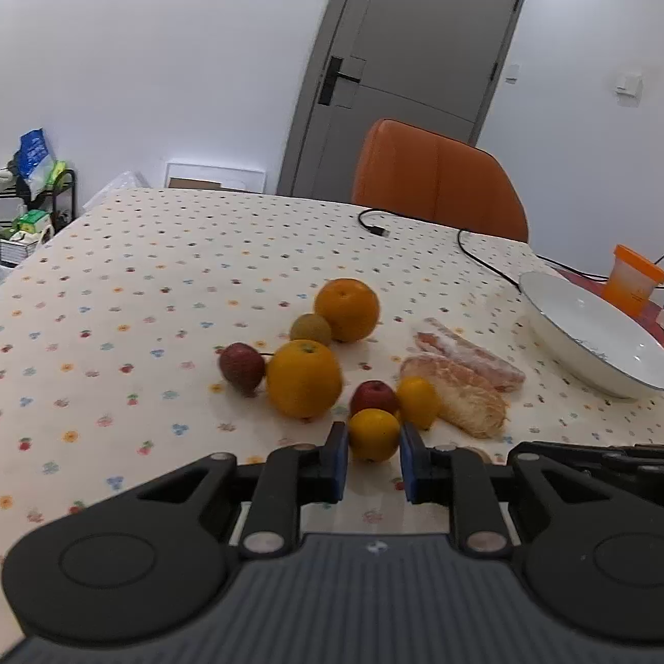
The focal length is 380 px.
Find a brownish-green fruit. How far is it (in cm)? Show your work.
Location: (310, 326)
Edge pixels: (292, 325), (331, 331)
Size in pixels = √((331 - 292)² + (331 - 325)²) = 39 px
Physical size ≈ 2.3 cm
Depth = focal length × physical size / size in pixels = 380 × 2.3 / 39 = 22.4 cm
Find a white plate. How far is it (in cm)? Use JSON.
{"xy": [591, 353], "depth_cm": 25.8}
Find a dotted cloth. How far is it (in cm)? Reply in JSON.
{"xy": [100, 390], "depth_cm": 15.0}
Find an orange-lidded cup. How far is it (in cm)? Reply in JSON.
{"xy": [634, 280], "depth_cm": 48.8}
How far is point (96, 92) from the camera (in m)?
1.008
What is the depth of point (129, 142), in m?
1.210
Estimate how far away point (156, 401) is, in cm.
16.0
